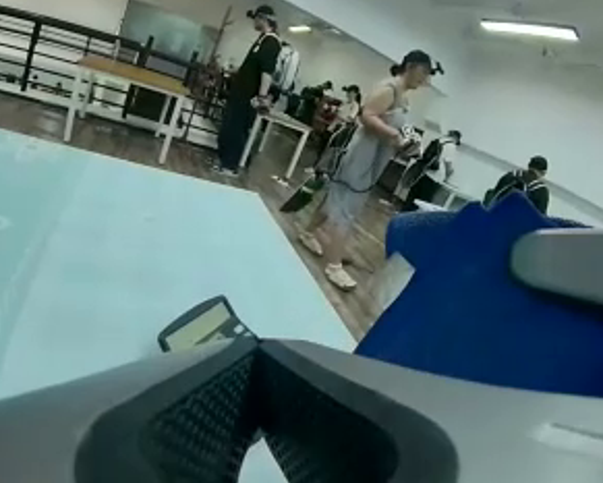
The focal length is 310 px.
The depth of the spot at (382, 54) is 13.5 feet.
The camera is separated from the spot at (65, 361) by 0.8 feet.
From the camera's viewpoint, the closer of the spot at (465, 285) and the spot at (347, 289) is the spot at (465, 285).
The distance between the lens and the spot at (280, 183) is 12.5 feet.
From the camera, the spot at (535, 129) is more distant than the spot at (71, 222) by 11.2 feet.
